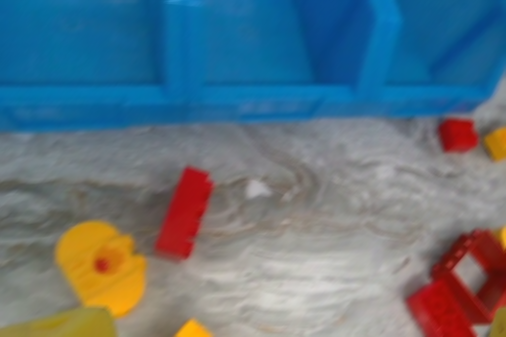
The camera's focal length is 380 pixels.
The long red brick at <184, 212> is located 19 cm from the end effector's fingertips.
